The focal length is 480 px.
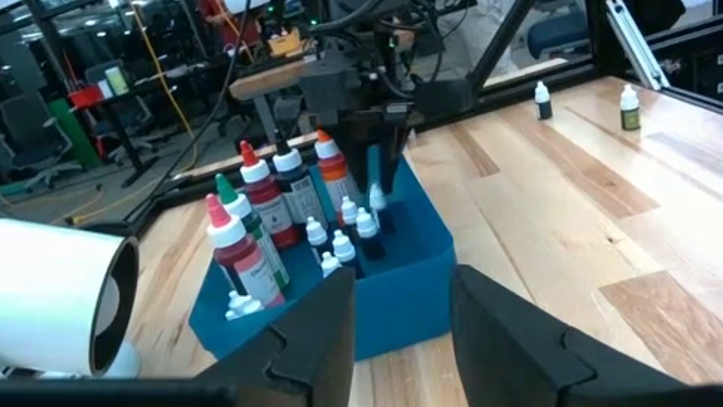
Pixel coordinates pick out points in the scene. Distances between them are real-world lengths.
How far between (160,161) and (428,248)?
3497 mm

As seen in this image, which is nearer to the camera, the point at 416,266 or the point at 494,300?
the point at 494,300

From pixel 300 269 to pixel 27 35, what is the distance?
14.344ft

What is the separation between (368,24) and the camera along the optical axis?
0.381 meters

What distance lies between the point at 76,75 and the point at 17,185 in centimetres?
99.6

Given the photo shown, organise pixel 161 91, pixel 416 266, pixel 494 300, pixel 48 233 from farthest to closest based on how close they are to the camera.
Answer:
pixel 161 91, pixel 48 233, pixel 416 266, pixel 494 300

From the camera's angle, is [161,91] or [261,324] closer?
[261,324]

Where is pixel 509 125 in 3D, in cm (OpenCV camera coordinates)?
(20.2, -10.6, 66.1)

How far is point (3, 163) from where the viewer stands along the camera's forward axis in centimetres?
374.6

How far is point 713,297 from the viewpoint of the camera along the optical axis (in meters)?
0.299

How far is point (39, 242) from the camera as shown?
1.135ft

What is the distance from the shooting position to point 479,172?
56.0 centimetres

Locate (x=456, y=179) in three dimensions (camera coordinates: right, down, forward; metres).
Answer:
(0.110, -0.027, 0.558)

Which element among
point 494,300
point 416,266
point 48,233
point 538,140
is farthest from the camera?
point 538,140

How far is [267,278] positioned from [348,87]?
16.4cm

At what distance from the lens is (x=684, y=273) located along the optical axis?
1.062 ft

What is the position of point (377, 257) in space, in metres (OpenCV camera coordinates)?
(0.016, 0.051, 0.457)

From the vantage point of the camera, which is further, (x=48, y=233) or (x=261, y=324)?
(x=48, y=233)

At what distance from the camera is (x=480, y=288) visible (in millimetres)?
91

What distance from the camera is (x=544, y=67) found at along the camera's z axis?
777mm

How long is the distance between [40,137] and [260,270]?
13.412 feet

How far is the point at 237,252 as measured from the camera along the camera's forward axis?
1.215 feet

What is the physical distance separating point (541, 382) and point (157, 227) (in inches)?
28.97
